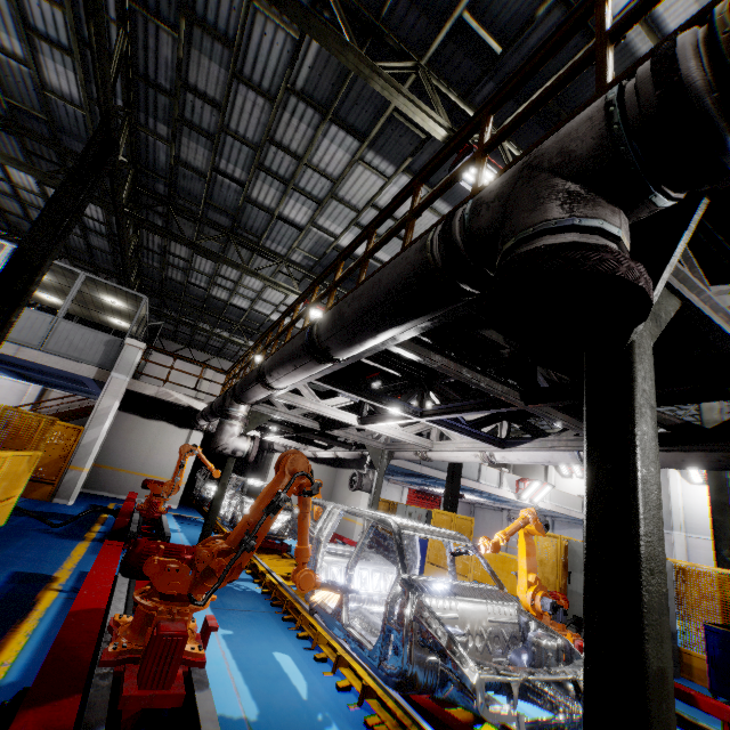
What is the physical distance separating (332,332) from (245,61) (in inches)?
272

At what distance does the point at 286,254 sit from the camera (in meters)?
12.4

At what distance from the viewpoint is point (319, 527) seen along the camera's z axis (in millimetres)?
5699

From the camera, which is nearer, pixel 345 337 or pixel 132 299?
pixel 345 337

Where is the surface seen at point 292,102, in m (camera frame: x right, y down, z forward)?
(-1.49, -5.40, 7.50)

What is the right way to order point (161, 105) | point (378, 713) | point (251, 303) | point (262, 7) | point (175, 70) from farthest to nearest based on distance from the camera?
point (251, 303)
point (161, 105)
point (175, 70)
point (262, 7)
point (378, 713)

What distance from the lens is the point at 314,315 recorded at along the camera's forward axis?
515 inches

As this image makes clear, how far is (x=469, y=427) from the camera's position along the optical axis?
6.45 m

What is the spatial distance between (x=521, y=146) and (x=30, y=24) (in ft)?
32.8

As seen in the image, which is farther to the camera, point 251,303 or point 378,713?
point 251,303

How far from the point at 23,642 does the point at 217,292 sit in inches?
573

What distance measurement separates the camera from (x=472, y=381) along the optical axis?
153 inches

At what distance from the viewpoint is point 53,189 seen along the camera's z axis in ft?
39.3

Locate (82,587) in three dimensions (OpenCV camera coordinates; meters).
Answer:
(-2.80, 2.21, 3.62)

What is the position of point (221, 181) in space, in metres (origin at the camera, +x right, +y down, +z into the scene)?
(-3.93, -5.02, 10.02)

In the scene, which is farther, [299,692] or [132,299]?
[132,299]

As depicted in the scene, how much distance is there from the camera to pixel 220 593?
6293mm

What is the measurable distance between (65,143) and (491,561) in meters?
16.4

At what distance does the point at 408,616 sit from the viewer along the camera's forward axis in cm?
355

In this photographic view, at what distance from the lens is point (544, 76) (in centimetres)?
616

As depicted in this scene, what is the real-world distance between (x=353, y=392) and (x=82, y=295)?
14.7 m

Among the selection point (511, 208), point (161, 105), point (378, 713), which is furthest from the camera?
point (161, 105)

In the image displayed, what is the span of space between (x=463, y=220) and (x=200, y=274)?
15493 mm
